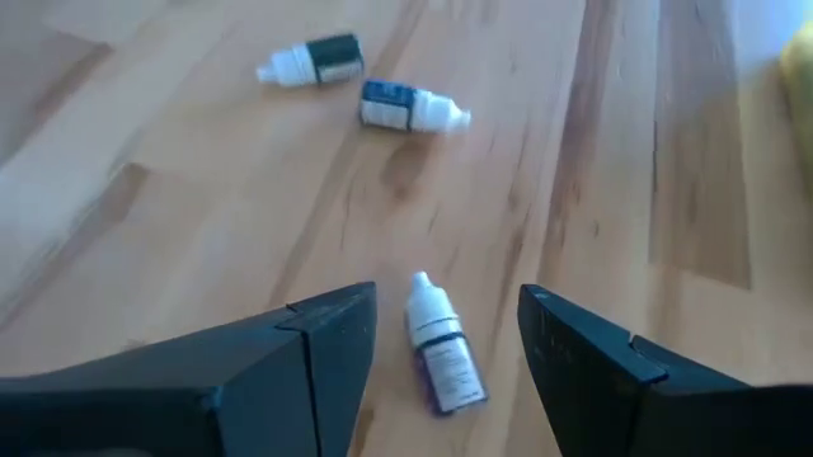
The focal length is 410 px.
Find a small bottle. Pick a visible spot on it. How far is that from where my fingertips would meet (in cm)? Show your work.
Where the fingertips would meet: at (454, 299), depth ≈ 10.9 cm
Small bottle: at (447, 368), depth ≈ 12.8 cm
Forward = object depth - fingertip depth = 12.8 - 10.9 = 1.9 cm
Right of the fingertips ≈ 0.0 cm
Down from the fingertips ≈ 2.5 cm
Total distance = √(forward² + right² + down²) = √(1.9² + 0.0² + 2.5²) = 3.1 cm
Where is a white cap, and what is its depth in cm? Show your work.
Position in the image: (433, 319)
Edge pixels: (407, 312), (448, 298)
Span in the image = √((448 - 407)² + (312 - 298)²) = 43 px
Real span ≈ 1.5 cm
Depth = focal length · real span / span in the image = 410 · 1.5 / 43 = 14.3 cm
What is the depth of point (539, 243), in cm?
17.0
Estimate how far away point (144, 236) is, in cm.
15.9
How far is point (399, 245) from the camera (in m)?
0.165
